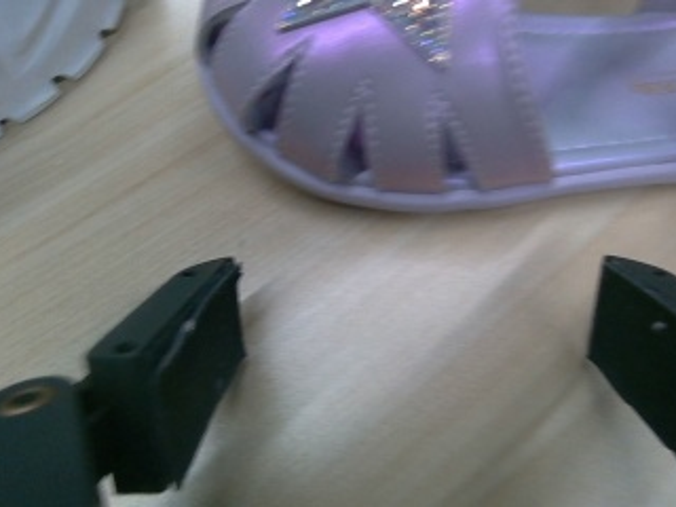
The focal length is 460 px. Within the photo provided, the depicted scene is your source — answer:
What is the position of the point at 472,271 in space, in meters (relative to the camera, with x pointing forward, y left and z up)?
(0.112, -0.033, -0.004)

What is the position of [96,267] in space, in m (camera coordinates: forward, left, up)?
(0.114, 0.058, -0.003)

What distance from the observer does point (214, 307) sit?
79 millimetres

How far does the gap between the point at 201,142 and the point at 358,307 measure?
0.206 feet

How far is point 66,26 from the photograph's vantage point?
5.10 inches

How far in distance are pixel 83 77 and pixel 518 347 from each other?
14.0 centimetres

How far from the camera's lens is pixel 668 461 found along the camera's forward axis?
9.3 centimetres

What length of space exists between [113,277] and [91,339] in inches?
0.58

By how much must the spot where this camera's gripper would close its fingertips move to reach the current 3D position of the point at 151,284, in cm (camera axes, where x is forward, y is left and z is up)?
(0.0, 6.2, 0.0)

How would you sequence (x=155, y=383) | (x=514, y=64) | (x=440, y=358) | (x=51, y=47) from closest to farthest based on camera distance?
1. (x=155, y=383)
2. (x=514, y=64)
3. (x=440, y=358)
4. (x=51, y=47)

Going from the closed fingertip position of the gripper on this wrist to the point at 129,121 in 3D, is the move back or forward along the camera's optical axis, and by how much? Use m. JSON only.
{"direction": "forward", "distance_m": 0.018}

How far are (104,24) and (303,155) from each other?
85mm

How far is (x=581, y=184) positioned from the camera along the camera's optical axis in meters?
0.113

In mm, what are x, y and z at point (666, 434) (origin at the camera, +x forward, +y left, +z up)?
(69, -53, -29)

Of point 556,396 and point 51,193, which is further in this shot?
point 51,193

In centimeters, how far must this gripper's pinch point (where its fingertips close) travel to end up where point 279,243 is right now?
3.4

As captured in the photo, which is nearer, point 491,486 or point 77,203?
point 491,486

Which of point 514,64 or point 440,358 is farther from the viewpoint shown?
point 440,358

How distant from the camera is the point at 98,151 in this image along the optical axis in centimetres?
12.7

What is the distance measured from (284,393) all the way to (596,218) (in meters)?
0.091

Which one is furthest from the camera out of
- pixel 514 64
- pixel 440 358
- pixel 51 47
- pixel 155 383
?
pixel 51 47

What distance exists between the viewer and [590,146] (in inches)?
4.48

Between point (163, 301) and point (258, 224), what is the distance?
4.5 cm

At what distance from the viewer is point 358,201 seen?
0.108 m

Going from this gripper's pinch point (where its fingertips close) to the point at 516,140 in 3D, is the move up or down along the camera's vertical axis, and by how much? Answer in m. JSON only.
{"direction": "up", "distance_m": 0.031}

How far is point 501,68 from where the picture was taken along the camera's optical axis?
84 mm

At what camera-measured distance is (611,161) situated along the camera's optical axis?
0.367 feet
